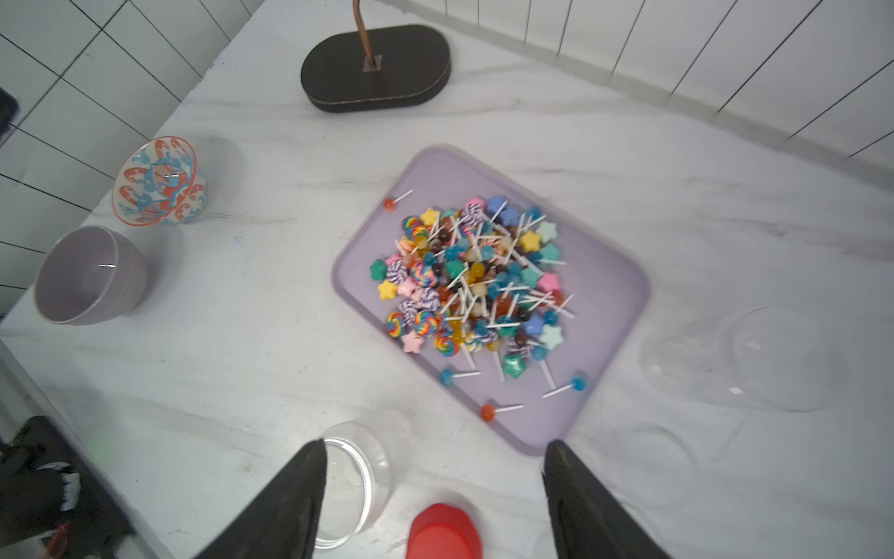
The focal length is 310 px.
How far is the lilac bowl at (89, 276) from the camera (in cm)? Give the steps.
Real size ~ 12.0 cm
Edge pixels: (91, 225), (91, 324)
Size in the image = 324 - 225 = 99 px
Depth = focal length * real size / size in the image = 310 * 12.0 / 99 = 37.6 cm
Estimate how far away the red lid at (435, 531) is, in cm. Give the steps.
Real size ~ 6.3 cm
Edge pixels: (409, 531), (477, 531)
Size in the image = 477 - 409 = 68 px
Depth = focal length * real size / size in the image = 310 * 6.3 / 68 = 28.7 cm
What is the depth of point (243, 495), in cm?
34.1
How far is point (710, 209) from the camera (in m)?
0.343
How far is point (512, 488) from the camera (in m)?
0.305
